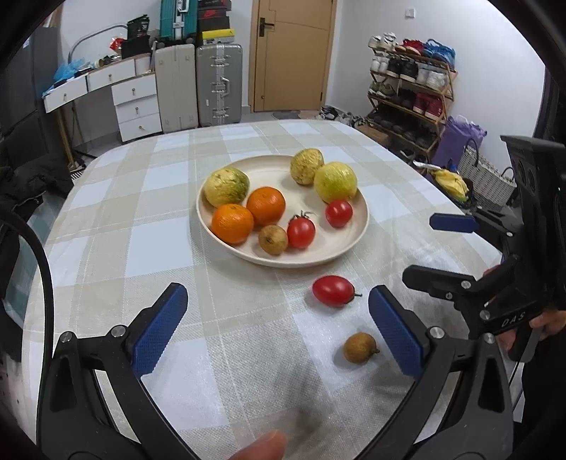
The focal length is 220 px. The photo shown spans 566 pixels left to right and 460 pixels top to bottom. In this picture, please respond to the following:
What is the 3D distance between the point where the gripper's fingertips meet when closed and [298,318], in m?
0.059

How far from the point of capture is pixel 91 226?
213 millimetres

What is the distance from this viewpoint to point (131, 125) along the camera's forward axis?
1.241 m

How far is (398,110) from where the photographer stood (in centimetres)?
138.6

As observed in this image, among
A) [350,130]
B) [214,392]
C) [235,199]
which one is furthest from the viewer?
[350,130]

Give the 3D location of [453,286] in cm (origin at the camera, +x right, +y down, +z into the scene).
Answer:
(11.1, 4.1, 9.9)

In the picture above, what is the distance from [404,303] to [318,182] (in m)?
0.167

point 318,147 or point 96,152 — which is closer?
point 318,147

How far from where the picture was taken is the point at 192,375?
12.0 cm

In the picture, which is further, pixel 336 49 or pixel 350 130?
pixel 336 49

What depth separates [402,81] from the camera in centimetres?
110.5

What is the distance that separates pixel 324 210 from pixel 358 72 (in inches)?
85.01

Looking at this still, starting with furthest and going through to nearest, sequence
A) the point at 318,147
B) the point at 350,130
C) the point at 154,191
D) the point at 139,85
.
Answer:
the point at 139,85 → the point at 350,130 → the point at 318,147 → the point at 154,191

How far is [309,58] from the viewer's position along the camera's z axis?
1.811 metres

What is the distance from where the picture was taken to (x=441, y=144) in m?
1.026

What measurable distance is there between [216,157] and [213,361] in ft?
1.039

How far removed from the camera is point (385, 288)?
0.098 metres

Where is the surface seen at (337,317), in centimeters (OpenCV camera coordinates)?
(5.1, 8.1, 16.6)

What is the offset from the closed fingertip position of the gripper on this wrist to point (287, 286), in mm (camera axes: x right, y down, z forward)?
(9, 23, 57)

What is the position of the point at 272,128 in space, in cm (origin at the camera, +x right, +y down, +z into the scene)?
(-1.2, -21.9, 48.1)

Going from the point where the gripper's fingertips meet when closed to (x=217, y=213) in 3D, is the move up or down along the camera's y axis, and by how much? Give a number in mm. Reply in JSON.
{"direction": "up", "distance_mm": 42}

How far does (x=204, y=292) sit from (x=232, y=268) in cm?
3.6

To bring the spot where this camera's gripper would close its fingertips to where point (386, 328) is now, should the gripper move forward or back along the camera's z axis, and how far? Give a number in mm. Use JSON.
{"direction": "back", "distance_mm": 48}

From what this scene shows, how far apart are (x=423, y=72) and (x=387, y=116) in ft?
1.723

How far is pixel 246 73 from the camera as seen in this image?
1737mm

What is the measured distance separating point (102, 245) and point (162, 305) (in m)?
0.192

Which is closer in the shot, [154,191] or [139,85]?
[154,191]
